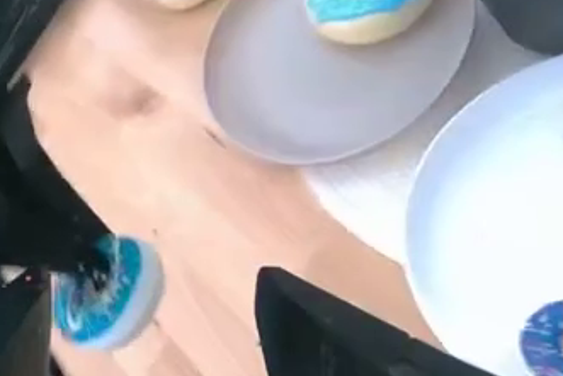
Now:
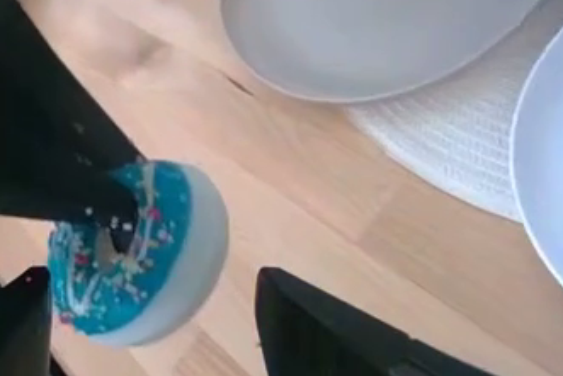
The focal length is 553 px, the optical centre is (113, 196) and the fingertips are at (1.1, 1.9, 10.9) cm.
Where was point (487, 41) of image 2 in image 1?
[399, 124]
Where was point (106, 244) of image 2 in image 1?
[90, 286]
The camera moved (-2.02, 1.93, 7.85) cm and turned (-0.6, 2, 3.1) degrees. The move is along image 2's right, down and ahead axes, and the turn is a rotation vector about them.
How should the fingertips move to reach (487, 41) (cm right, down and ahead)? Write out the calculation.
Match in image 1: (399, 124)
Lens distortion: small
Without the rotation = (399, 124) rotated by (0.6, -2, -3.1) degrees = (371, 105)
Parallax in x = 371 - 487 = -116 px
Pixels from centre = 371 - 113 = 258 px
Depth = (focal length * move right - pixels from centre * move ahead) / parallax = (553 * (-2.02) - 258 * 7.85) / (-116) = (-1117.06 - 2025.3) / (-116) = -3142.36 / (-116) = 27.1 cm
Right of the camera ~ 18.5 cm
Down from the camera ~ -7.7 cm
From the fingertips = (right, down, depth) - fingertips = (18.5, -7.7, 27.1) - (1.1, 1.9, 10.9) = (17.4, -9.6, 16.2) cm
Would closing now pinch that exact spot? no
